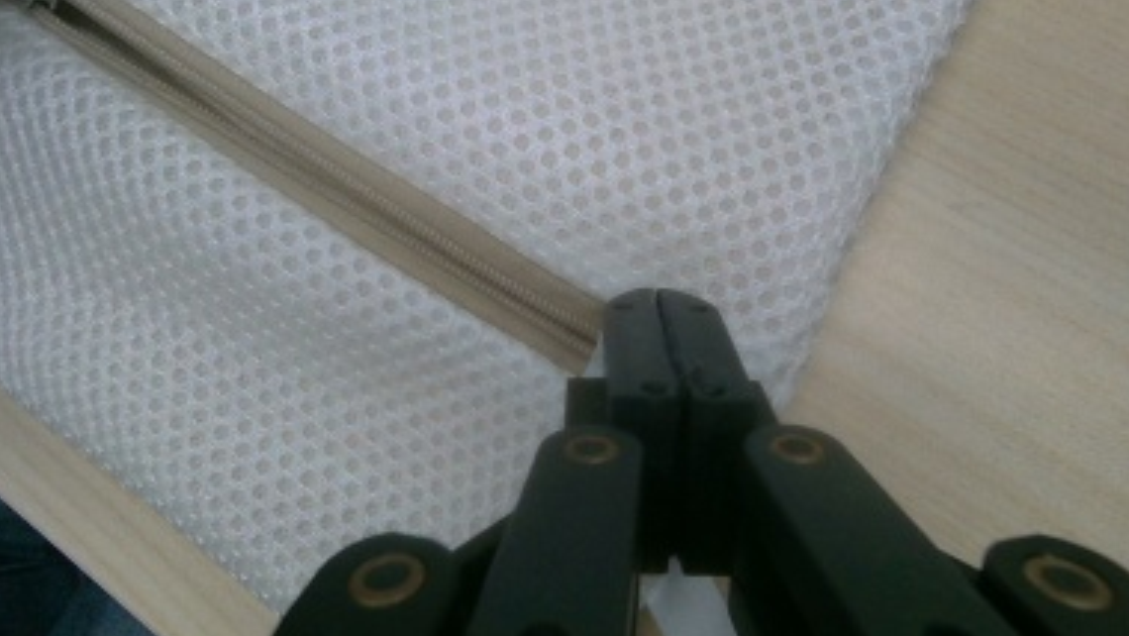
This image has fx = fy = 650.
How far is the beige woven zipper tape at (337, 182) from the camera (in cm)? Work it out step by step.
True span ≈ 1.2 cm
Opposite edges: (263, 176), (301, 116)
Apparent span = √((301 − 263)² + (176 − 116)²) = 71 px
Distance = focal length × true span ÷ apparent span = 650 × 1.2 ÷ 71 = 11.0 cm
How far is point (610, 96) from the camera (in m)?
0.101
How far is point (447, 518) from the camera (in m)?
0.095
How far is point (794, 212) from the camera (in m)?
0.094
